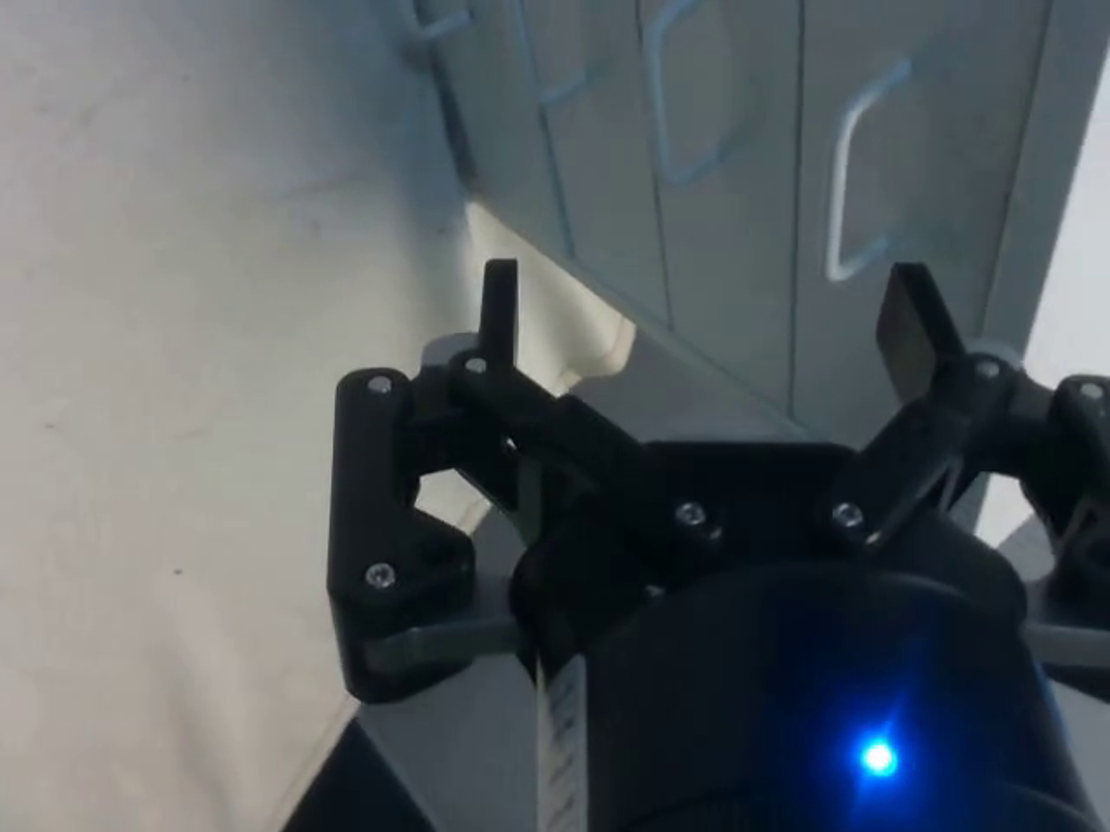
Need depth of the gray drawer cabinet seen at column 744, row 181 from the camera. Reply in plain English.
I'd say 15.2 inches.
